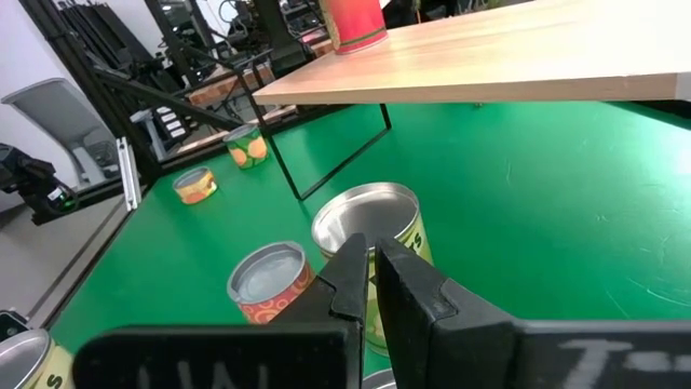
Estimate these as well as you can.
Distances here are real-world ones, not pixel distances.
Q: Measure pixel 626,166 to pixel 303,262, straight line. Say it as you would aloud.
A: Twenty-nine centimetres.
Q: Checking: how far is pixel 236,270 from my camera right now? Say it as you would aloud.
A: Twenty-eight centimetres.
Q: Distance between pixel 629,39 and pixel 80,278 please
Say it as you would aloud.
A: Sixty-four centimetres.
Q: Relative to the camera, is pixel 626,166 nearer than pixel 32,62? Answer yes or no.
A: Yes.
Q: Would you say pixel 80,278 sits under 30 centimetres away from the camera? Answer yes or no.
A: No.
